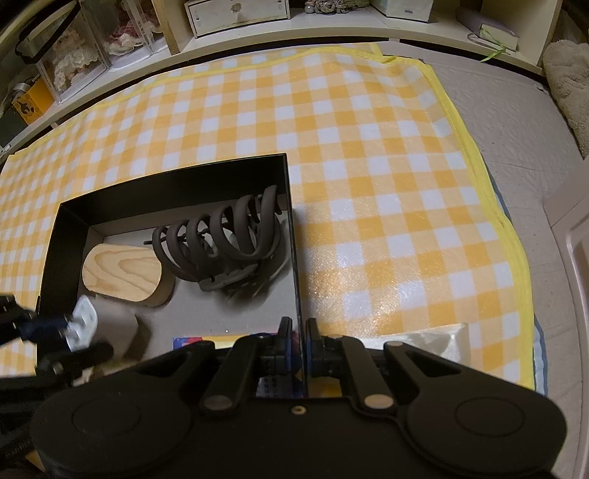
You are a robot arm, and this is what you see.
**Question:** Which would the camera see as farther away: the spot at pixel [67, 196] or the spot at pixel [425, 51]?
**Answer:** The spot at pixel [425, 51].

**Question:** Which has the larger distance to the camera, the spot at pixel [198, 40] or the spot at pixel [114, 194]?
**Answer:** The spot at pixel [198, 40].

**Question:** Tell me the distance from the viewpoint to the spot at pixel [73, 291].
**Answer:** 0.17 m.

